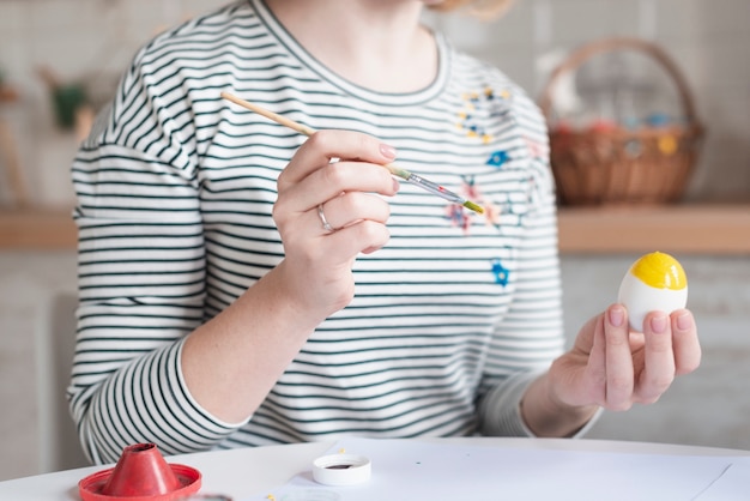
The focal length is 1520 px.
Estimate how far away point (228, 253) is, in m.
1.128
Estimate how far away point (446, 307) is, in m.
1.186
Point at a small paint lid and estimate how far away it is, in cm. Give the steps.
Location: (342, 470)
Endpoints: (313, 470), (370, 469)
Size in the image = √((370 − 313)² + (470 − 469)²) = 57 px
Physical size ≈ 3.6 cm
Depth = focal length × physical size ÷ size in the image = 1520 × 3.6 ÷ 57 = 96.0 cm
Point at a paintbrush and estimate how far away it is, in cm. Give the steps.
Location: (389, 167)
Endpoints: (222, 92), (483, 210)
Size in the image = √((483 − 222)² + (210 − 92)²) = 286 px
Physical size ≈ 18.6 cm
Depth = focal length × physical size ÷ size in the image = 1520 × 18.6 ÷ 286 = 98.9 cm
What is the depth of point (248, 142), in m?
1.130
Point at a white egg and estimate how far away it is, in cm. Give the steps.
Location: (653, 288)
Endpoints: (628, 318), (678, 263)
Size in the image = √((678 − 628)² + (318 − 263)²) = 74 px
Physical size ≈ 5.0 cm
Depth = focal length × physical size ÷ size in the image = 1520 × 5.0 ÷ 74 = 102.7 cm
